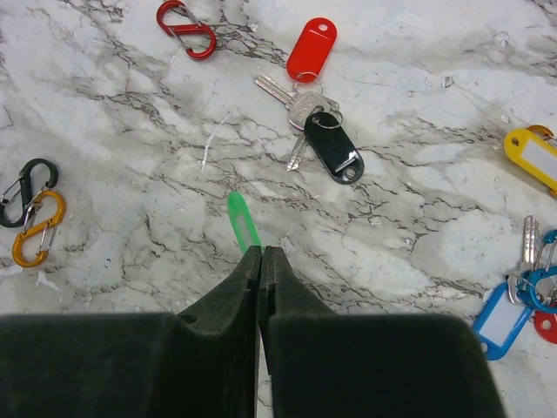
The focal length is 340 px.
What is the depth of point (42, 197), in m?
0.223
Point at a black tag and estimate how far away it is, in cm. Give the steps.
Position in the image: (327, 138)
Edge pixels: (311, 115), (355, 181)
Size in the image = √((355 − 311)² + (181 − 115)²) = 79 px
Actual size ≈ 4.9 cm
Distance from the camera = focal length × actual size / size in the image = 340 × 4.9 / 79 = 21.1 cm
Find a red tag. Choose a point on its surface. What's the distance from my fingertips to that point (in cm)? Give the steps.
Where the fingertips would meet: at (264, 252), depth ≈ 14.9 cm
Red tag: at (316, 41), depth ≈ 22.1 cm
Forward = object depth − fingertip depth = 22.1 − 14.9 = 7.2 cm
Right of the fingertips ≈ 3.0 cm
Down from the fingertips ≈ -12.8 cm
Straight-line distance = √(forward² + right² + down²) = √(7.2² + 3.0² + (-12.8)²) = 15.0 cm
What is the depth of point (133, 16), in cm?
23.7
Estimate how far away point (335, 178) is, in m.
0.211
